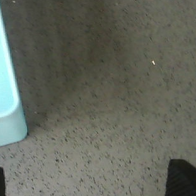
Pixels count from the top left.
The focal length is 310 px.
how far away is the surface at (143, 64) from the camera in this shot
(a) 22.2 cm
(b) 156.8 cm
(c) 81.7 cm
(d) 42.6 cm
-> (d) 42.6 cm
Can you tell how far the surface at (74, 169) is from the camera?
(a) 80.5 cm
(b) 54.0 cm
(c) 36.3 cm
(d) 120.0 cm
-> (c) 36.3 cm
Estimate how far from the lens the surface at (57, 121) is.
(a) 79.4 cm
(b) 19.0 cm
(c) 38.8 cm
(d) 9.3 cm
-> (c) 38.8 cm
I'm trying to tell which is farther from the camera, the surface at (33, 158) or the surface at (165, 60).
(a) the surface at (165, 60)
(b) the surface at (33, 158)
-> (a) the surface at (165, 60)
How far apart, point to point, are the surface at (165, 60) and the surface at (101, 94)?
(a) 5.0 cm
(b) 10.3 cm
(c) 21.3 cm
(d) 2.4 cm
-> (b) 10.3 cm
What distance separates the surface at (62, 141) from the camera?
(a) 22.8 cm
(b) 37.7 cm
-> (b) 37.7 cm
Say whether the surface at (101, 94) is located less than 30 cm from the camera that shot this.
(a) Yes
(b) No
-> (b) No
